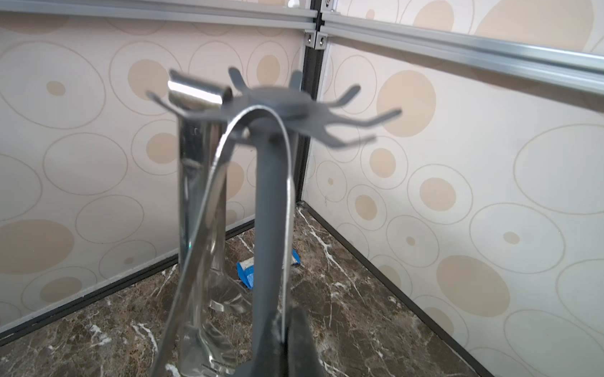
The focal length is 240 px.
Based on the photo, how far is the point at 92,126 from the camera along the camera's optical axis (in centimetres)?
33.6

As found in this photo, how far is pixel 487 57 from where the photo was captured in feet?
1.025

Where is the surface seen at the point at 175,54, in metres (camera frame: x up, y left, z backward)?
(0.197, 0.200, -0.363)

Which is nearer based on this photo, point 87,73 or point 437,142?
point 87,73

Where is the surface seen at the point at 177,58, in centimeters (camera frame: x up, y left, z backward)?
(19.4, 19.9, -36.8)

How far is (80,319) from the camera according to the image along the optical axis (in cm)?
37.7

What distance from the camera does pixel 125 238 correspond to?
1.501ft

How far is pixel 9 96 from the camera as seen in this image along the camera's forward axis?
0.874 ft

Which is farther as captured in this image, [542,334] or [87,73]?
[542,334]

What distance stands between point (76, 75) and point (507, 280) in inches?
26.85

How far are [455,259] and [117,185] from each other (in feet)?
1.994

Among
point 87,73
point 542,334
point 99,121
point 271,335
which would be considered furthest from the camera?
point 542,334

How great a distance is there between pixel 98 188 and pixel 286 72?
41.1 cm

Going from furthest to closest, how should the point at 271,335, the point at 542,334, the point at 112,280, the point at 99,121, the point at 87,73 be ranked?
the point at 112,280 → the point at 542,334 → the point at 99,121 → the point at 87,73 → the point at 271,335

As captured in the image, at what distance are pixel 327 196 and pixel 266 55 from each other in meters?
0.351

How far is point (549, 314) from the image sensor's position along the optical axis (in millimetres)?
371

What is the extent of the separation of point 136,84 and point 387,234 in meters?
0.535

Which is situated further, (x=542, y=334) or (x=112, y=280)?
(x=112, y=280)

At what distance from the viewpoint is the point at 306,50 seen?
512mm

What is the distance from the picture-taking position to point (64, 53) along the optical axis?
0.921 ft

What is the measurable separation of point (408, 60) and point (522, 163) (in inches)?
8.40

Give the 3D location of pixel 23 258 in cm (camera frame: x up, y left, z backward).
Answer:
(-10.6, 45.1, -35.9)

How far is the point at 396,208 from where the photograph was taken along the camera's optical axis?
0.506 m
